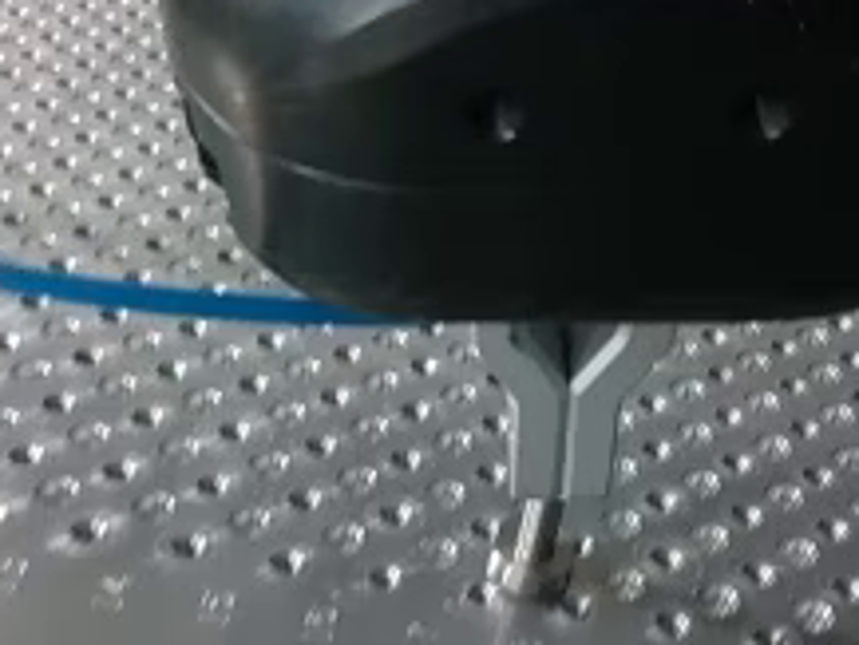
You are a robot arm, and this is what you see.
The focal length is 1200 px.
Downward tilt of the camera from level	32°
